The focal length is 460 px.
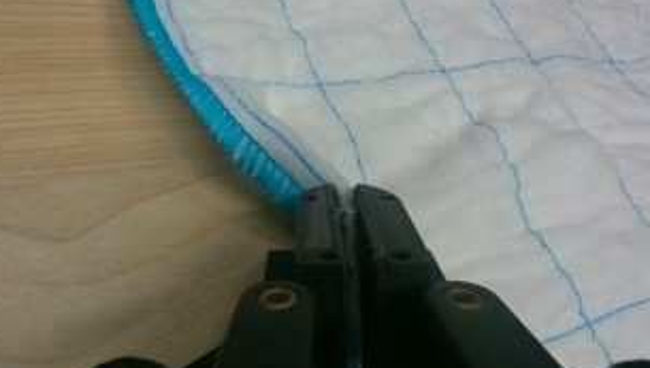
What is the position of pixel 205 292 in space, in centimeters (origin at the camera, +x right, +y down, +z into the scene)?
(-2.6, 2.4, 9.9)

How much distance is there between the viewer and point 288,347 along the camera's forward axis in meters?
0.059

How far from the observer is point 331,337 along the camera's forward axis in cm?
7.8

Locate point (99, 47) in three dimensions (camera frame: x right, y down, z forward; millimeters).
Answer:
(-61, -37, 124)

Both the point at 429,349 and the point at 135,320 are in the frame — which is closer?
the point at 429,349

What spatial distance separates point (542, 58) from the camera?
0.186m

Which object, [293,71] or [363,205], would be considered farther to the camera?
[293,71]

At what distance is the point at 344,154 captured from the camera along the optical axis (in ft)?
0.392

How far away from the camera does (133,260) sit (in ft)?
0.321

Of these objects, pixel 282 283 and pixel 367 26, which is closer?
pixel 282 283

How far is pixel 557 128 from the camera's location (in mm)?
169

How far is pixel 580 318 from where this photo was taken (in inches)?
5.08

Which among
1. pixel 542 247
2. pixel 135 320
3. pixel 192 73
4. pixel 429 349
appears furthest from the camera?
pixel 542 247

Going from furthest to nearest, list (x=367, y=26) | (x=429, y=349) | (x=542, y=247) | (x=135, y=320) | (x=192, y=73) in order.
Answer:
(x=367, y=26) > (x=542, y=247) > (x=192, y=73) > (x=135, y=320) > (x=429, y=349)

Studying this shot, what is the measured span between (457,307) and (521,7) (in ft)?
0.567

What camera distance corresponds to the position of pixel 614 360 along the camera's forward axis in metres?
0.125

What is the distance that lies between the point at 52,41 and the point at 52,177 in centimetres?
4.2

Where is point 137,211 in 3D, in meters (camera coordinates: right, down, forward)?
(-0.043, 0.006, 0.104)

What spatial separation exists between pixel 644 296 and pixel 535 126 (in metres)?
0.063

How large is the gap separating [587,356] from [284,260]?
0.301 feet

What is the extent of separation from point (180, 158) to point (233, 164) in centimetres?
1.6

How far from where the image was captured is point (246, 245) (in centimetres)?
10.8

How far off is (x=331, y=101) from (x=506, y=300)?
2.91 inches
